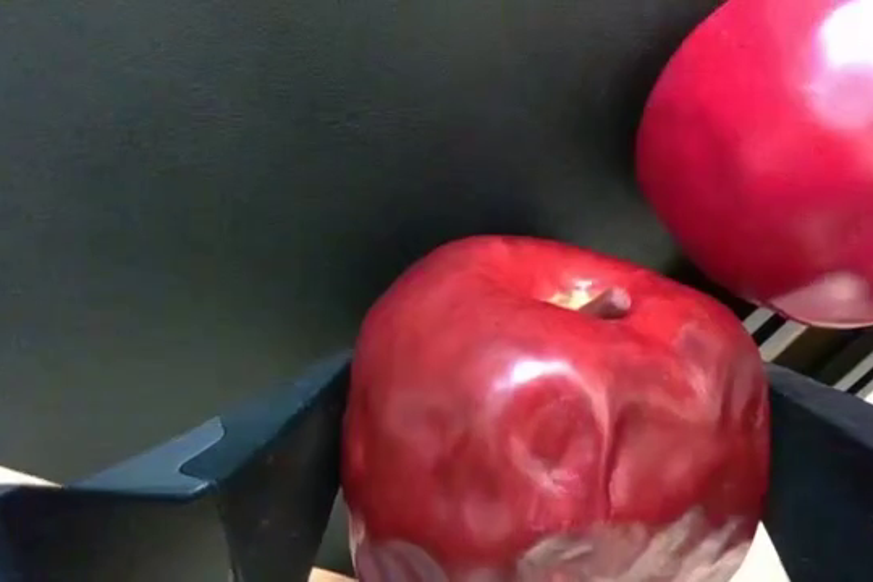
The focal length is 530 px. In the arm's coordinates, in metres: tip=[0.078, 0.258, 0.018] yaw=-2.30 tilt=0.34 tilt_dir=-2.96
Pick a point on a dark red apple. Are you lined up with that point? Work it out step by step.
Dark red apple: pixel (553, 411)
Where the gripper would land: (552, 382)
Gap right in the picture ≈ -0.012 m
Gap up in the picture ≈ 0.024 m (measured parallel to the ground, though from here the point appears below the landing spot)
Picture right, in the arm's axes = (cos(yaw), sin(yaw)) = (cos(-2.30), sin(-2.30)) = (-0.666, -0.746)
Picture up, in the arm's axes = (-sin(yaw), cos(yaw)) = (0.746, -0.666)
Move = gap right · picture right + gap up · picture up = -0.012 · (-0.666, -0.746) + 0.024 · (0.746, -0.666) = (0.026, -0.007) m
Goal = tip + move = (0.078, 0.258) + (0.026, -0.007) = (0.104, 0.251) m
Length of the move = √(0.026² + (-0.007)²) = 0.027 m
Lined up (within 0.02 m)? 0.027 ≥ 0.02, so no
